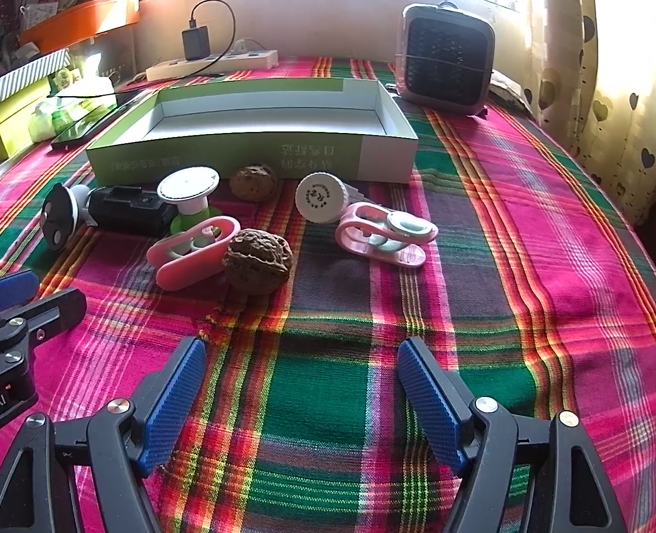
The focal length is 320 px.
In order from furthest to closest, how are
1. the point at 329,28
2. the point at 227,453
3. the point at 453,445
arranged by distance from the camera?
the point at 329,28
the point at 227,453
the point at 453,445

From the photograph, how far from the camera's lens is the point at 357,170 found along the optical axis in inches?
7.94

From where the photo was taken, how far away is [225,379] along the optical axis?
113 millimetres

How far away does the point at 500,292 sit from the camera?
0.15m

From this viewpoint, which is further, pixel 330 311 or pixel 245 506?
pixel 330 311

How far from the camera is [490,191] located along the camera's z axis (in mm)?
217

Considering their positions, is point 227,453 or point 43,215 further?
point 43,215

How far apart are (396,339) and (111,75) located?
73.3cm

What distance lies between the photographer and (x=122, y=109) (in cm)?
31.8

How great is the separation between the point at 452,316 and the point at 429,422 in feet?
0.22

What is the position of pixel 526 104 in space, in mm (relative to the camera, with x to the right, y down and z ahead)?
(338, -264, 396)

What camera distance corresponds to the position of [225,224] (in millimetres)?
150

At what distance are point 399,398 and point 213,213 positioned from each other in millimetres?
138

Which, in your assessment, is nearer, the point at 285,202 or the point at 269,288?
the point at 269,288

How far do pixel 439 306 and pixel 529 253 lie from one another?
3.39 inches

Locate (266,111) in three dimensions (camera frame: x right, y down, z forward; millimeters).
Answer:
(-60, -159, 291)

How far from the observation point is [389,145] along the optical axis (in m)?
0.19

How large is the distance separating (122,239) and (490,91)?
2.030ft

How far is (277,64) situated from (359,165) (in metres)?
0.42

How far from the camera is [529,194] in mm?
222

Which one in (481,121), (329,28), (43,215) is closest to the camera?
(43,215)

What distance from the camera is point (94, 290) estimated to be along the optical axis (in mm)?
135

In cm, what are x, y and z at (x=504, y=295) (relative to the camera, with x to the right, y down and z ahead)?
(9.4, 1.6, 14.8)
